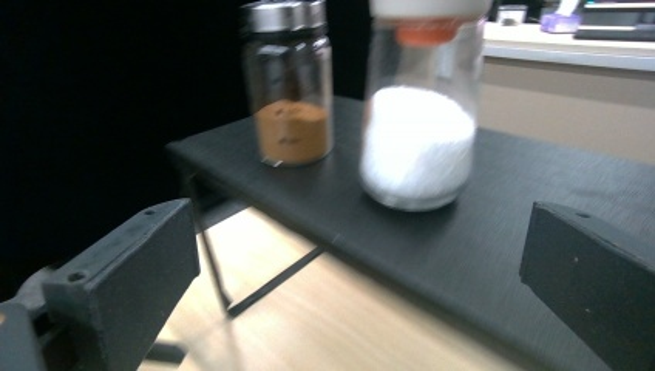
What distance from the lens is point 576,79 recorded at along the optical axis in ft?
4.05

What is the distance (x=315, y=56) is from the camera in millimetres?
219

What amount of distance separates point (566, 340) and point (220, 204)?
51.3 cm

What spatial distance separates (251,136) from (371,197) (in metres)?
0.14

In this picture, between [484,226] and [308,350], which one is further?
[308,350]

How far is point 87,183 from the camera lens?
44.6 cm

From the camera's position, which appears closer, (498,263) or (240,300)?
(498,263)

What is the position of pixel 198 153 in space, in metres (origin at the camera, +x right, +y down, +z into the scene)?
(-0.100, -0.025, 0.262)

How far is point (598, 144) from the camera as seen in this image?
126.6 cm

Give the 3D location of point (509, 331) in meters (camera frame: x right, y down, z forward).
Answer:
(0.064, 0.051, 0.117)

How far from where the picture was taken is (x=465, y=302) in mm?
129

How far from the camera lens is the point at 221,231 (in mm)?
501

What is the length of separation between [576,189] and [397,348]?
0.742 ft

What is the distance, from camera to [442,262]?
0.15 meters

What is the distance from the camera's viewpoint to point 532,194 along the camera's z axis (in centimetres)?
18.6

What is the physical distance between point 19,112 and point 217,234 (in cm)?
27.1

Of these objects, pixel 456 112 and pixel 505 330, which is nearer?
pixel 505 330
